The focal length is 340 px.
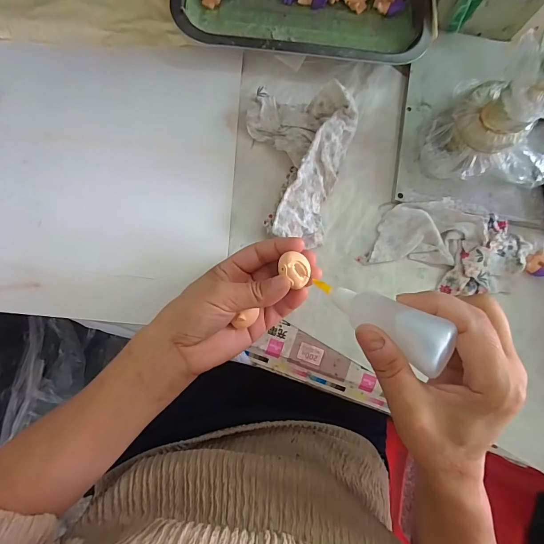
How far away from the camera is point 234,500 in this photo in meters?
0.300

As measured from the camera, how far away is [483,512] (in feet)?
0.742

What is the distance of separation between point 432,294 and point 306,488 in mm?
216

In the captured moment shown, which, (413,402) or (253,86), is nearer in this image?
(413,402)

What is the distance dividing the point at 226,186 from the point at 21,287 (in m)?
0.216

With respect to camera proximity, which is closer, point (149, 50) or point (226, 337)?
point (226, 337)

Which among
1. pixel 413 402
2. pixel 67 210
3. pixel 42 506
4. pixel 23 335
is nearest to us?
pixel 413 402

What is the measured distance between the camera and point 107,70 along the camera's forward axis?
348 millimetres

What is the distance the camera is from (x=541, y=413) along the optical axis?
12.96 inches

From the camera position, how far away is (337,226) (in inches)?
13.73

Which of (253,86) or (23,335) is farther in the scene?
(23,335)

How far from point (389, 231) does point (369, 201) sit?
1.50 inches

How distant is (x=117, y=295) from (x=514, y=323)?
1.312 ft

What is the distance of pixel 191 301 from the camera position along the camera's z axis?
26.1 centimetres

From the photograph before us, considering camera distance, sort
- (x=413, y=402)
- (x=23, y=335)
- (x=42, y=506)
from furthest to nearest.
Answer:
1. (x=23, y=335)
2. (x=42, y=506)
3. (x=413, y=402)

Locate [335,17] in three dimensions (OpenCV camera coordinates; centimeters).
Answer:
(6.8, -27.2, 36.3)

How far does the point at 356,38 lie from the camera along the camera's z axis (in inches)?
14.20

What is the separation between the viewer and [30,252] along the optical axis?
318 mm

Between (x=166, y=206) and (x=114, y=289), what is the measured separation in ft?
0.318

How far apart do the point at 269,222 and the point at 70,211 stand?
0.191 m

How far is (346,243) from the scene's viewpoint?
34.7 cm

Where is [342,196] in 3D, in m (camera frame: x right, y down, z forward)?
(0.073, -0.079, 0.355)

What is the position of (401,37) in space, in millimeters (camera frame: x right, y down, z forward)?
(138, -250, 362)
